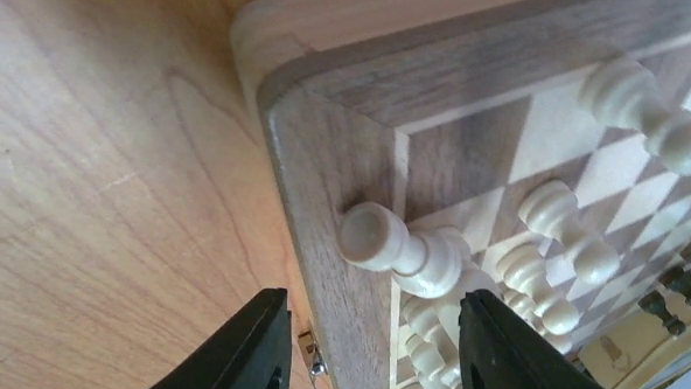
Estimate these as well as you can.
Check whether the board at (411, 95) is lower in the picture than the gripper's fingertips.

no

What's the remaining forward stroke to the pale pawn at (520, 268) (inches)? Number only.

2

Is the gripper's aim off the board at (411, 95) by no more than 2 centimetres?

no

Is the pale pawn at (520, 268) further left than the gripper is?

no

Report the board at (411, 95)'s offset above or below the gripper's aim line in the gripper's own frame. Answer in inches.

up: 2

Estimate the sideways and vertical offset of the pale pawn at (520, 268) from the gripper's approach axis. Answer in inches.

right: 2, then down: 1

